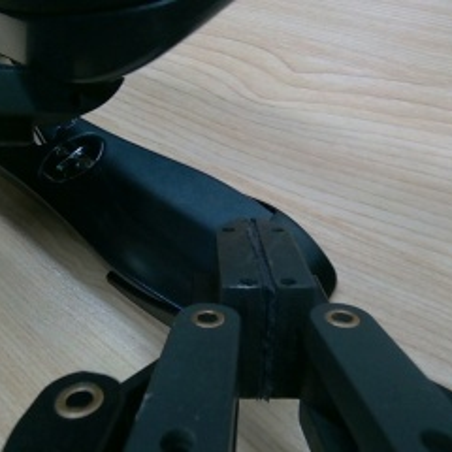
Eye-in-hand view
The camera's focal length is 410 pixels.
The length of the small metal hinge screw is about 2.7 centimetres.
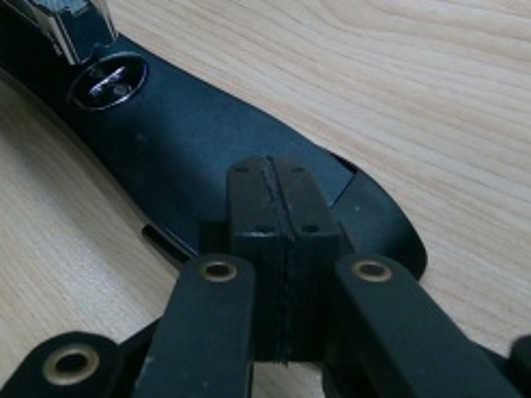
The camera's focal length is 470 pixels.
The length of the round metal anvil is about 2.6 centimetres.
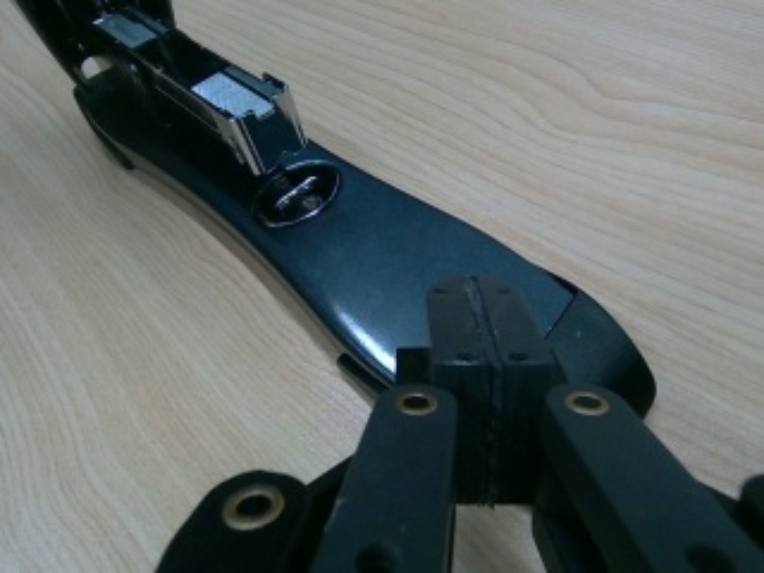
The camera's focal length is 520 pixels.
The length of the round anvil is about 2.7 centimetres.
